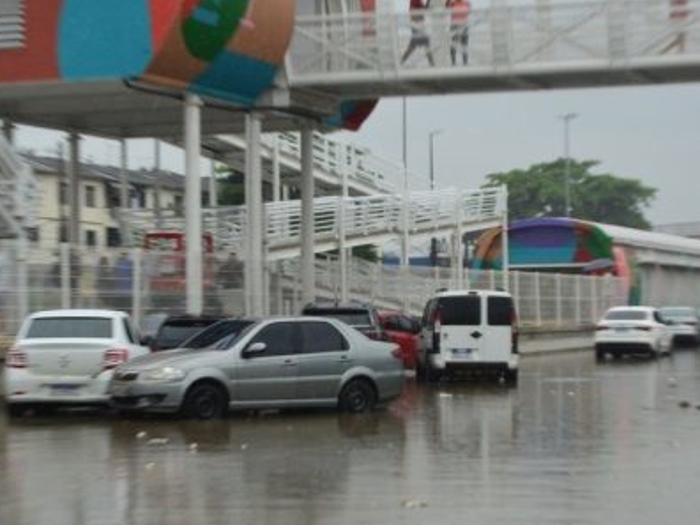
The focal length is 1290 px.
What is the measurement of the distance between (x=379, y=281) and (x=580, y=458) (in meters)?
26.2

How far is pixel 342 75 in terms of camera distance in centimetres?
3032

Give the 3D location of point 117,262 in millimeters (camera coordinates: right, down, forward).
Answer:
(-4543, 2, 25416)

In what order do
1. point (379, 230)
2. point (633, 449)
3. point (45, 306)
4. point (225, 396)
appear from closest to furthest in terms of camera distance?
1. point (633, 449)
2. point (225, 396)
3. point (45, 306)
4. point (379, 230)

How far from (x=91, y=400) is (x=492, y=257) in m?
36.5

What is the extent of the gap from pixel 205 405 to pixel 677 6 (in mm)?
15108

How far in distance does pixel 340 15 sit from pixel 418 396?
401 inches

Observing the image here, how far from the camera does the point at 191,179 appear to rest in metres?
29.3

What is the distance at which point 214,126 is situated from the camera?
3601 centimetres

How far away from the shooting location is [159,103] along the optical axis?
3118cm

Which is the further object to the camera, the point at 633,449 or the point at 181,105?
the point at 181,105

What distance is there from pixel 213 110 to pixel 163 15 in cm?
709

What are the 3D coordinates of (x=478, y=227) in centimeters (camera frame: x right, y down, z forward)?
(490, -135, 4945)

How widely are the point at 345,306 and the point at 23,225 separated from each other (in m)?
6.63

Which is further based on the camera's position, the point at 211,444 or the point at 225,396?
the point at 225,396

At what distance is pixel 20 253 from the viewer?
76.0 feet

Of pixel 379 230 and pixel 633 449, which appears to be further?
pixel 379 230

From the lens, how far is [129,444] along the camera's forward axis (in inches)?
622

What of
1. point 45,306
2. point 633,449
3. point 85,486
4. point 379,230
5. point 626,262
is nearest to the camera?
point 85,486

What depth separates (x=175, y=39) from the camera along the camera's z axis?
2641 cm

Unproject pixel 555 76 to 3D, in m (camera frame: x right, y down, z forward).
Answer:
(4.61, -4.16, 29.00)

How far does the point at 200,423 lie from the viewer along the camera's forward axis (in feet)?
59.5

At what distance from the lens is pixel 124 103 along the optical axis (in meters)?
31.7
